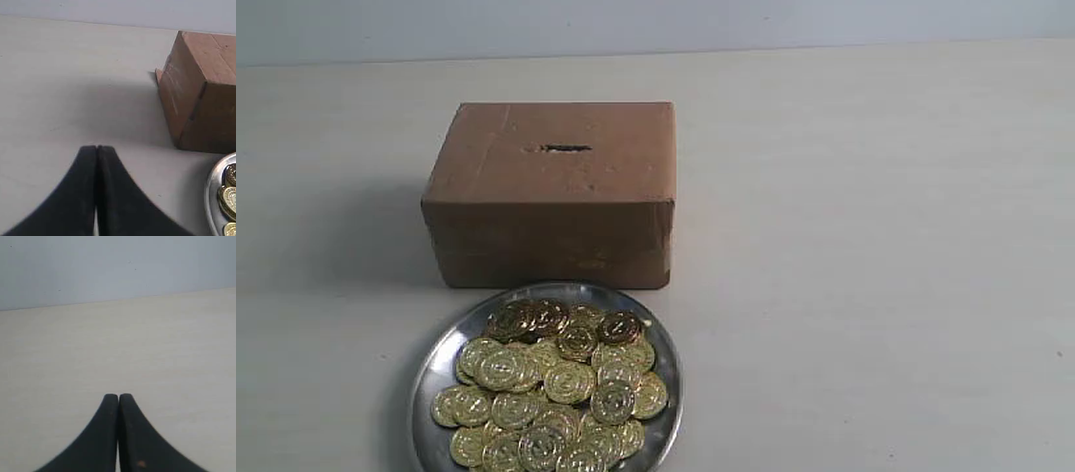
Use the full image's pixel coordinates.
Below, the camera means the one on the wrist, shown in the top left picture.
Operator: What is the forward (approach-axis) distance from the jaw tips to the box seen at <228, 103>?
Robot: 197 mm
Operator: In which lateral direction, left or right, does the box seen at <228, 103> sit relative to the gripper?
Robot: right
